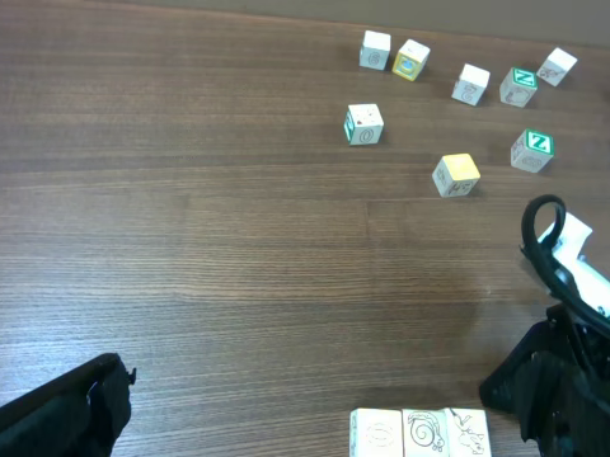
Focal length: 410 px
**From this vantage point, how far off is the surface at (145,70)? (in inches) Roughly is fine. Answer in a sentence.**
I'd estimate 18 inches.

**What's the depth of the surface at (177,205) in this frame? (in inches) Roughly is fine. Tell me briefly.**
15 inches or so.

**Which of the surface at (177,255) and the surface at (268,432) is the camera farther from? Answer in a sentence.**
It would be the surface at (177,255).

**Which is further off, the surface at (450,160) or the surface at (455,326)? Tell me briefly.**
the surface at (450,160)

**What distance is the surface at (456,151) from the camera at? (in inches) Roughly is fine. Tell me briefly.**
Roughly 17 inches.

**Find the real distance, not the image one, between the surface at (456,151) and the surface at (177,255). (in inches) Roughly is fine. Tell me briefly.**
Straight line: 12 inches.

